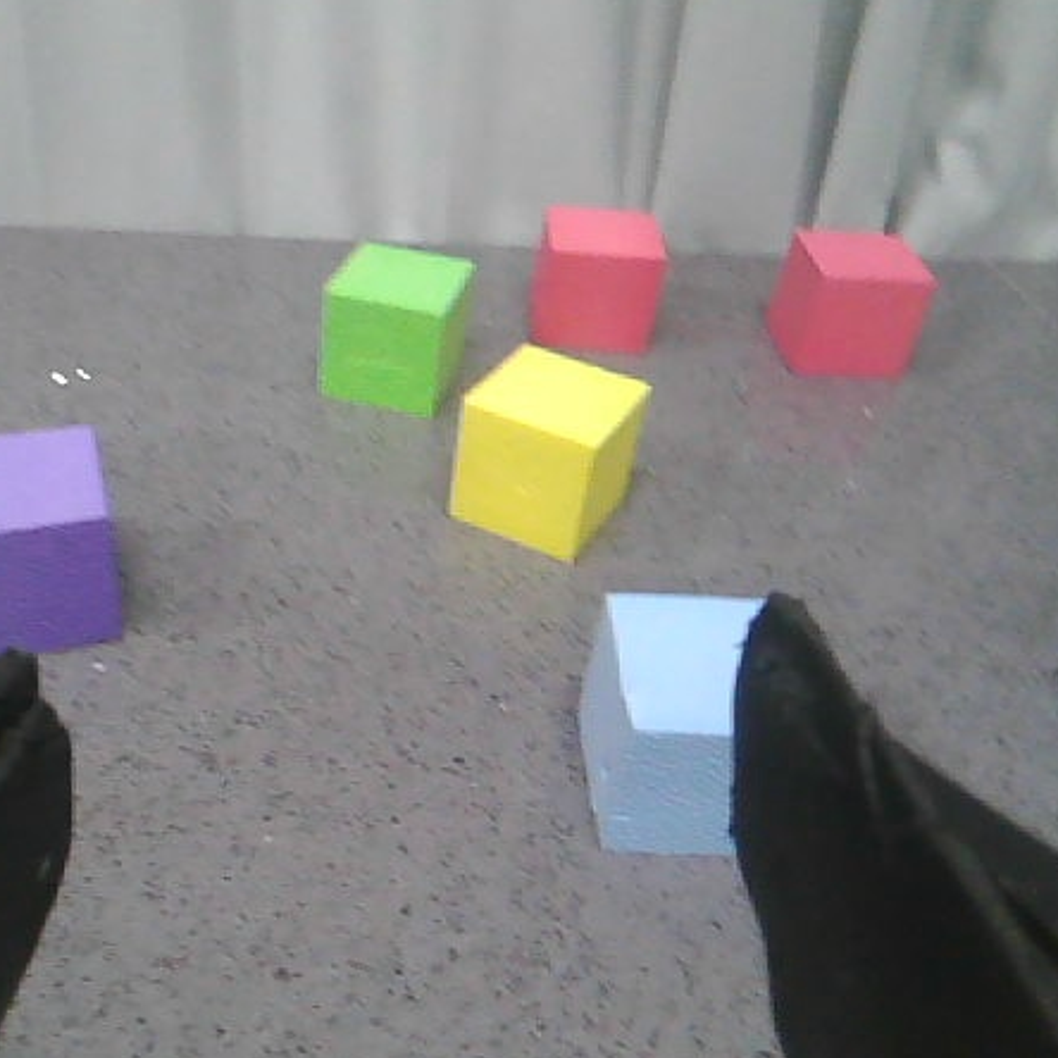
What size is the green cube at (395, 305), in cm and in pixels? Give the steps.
Physical span ≈ 8.1 cm
Endpoints: (379, 406), (405, 249)
Span in the image = √((405 − 379)² + (406 − 249)²) = 159 px
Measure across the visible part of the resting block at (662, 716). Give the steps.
Physical span ≈ 8.3 cm
Endpoints: (646, 852), (678, 596)
Span in the image = √((678 − 646)² + (852 − 596)²) = 258 px
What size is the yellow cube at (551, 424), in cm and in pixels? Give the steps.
Physical span ≈ 8.1 cm
Endpoints: (513, 540), (573, 361)
Span in the image = √((573 − 513)² + (540 − 361)²) = 189 px
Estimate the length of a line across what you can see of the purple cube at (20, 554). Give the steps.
Physical span ≈ 8.2 cm
Endpoints: (1, 433), (36, 652)
Span in the image = √((36 − 1)² + (652 − 433)²) = 222 px
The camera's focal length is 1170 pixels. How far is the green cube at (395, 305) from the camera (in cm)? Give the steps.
Depth = focal length × physical span / span in the image = 1170 × 8.1 / 159 = 59.6 cm
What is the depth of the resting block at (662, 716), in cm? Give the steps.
Depth = focal length × physical span / span in the image = 1170 × 8.3 / 258 = 37.6 cm
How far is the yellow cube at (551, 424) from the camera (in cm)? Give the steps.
Depth = focal length × physical span / span in the image = 1170 × 8.1 / 189 = 50.1 cm
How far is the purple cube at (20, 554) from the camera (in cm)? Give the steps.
Depth = focal length × physical span / span in the image = 1170 × 8.2 / 222 = 43.2 cm
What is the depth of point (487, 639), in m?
0.455
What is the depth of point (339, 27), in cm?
67.4
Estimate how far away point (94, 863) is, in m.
0.363
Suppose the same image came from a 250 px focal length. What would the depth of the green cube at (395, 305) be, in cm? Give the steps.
Depth = focal length × physical span / span in the image = 250 × 8.1 / 159 = 12.7 cm
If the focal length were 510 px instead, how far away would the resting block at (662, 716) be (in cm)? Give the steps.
Depth = focal length × physical span / span in the image = 510 × 8.3 / 258 = 16.4 cm
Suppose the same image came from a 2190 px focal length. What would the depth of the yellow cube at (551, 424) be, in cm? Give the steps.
Depth = focal length × physical span / span in the image = 2190 × 8.1 / 189 = 93.9 cm
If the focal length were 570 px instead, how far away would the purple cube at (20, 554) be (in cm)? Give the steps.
Depth = focal length × physical span / span in the image = 570 × 8.2 / 222 = 21.1 cm
